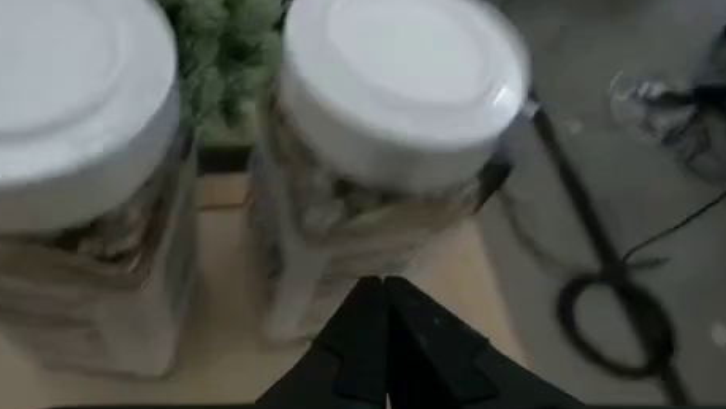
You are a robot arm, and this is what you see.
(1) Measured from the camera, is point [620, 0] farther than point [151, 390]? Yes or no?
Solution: Yes.
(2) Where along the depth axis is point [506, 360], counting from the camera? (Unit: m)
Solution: About 0.07 metres.
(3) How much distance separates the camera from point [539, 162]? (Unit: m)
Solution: About 1.60 metres.
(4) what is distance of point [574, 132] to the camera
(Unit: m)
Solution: About 1.72 metres.
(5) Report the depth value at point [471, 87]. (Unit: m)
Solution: About 0.09 metres.
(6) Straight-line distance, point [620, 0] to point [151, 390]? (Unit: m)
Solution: About 2.56 metres.
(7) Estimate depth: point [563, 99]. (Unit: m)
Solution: About 1.80 metres.
